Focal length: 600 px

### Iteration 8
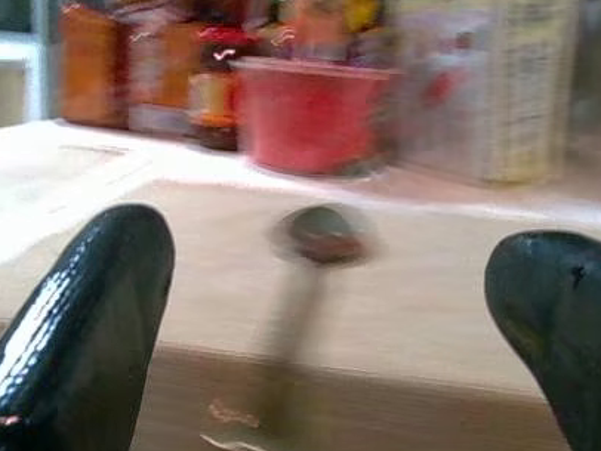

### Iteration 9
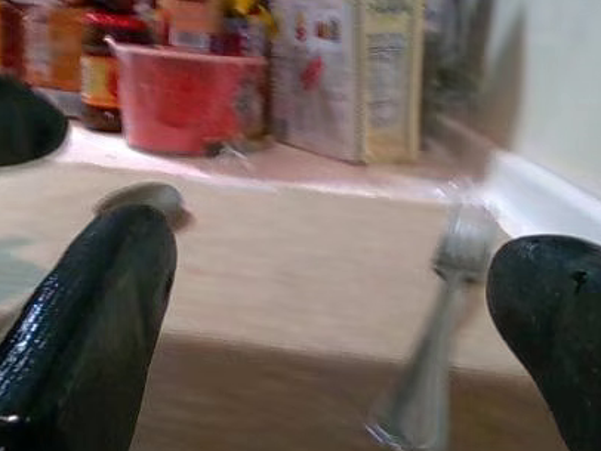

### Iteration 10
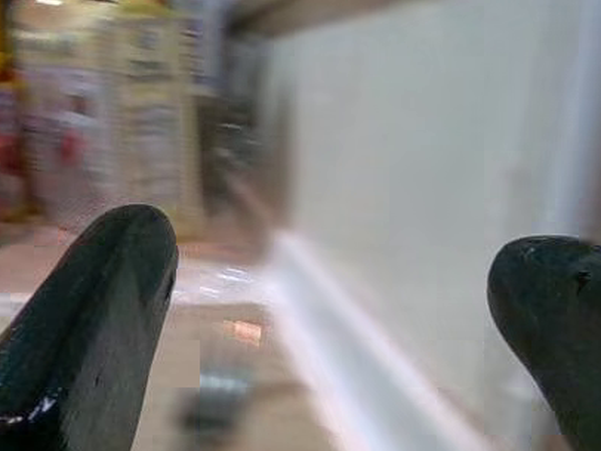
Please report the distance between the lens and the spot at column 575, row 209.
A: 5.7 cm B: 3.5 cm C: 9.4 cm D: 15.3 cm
D

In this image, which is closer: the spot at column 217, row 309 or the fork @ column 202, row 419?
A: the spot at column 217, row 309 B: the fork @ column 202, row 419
B

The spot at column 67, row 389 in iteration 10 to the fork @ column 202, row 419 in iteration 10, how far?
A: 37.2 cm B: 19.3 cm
B

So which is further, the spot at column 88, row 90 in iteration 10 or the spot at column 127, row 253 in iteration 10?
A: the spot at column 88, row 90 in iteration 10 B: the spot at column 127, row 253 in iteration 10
A

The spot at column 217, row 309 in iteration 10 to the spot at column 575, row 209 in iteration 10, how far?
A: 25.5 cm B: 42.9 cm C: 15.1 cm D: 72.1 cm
A

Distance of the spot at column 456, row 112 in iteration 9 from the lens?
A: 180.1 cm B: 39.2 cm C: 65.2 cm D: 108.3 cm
C

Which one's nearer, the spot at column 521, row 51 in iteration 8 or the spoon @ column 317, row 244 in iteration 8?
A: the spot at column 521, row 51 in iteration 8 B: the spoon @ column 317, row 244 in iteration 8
B

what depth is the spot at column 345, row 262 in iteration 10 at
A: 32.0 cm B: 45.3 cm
A

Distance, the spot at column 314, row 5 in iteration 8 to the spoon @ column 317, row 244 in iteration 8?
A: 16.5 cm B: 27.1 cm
B

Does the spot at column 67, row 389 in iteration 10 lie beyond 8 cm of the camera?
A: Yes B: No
B

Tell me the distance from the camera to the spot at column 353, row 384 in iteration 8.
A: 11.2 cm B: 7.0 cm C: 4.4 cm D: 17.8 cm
D

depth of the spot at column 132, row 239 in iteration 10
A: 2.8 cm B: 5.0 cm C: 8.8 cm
C

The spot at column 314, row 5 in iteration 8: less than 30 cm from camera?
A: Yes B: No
B

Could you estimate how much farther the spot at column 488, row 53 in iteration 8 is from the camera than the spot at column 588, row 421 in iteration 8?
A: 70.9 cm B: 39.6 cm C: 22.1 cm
B

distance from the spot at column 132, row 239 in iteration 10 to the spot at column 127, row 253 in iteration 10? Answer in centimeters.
0.4 cm

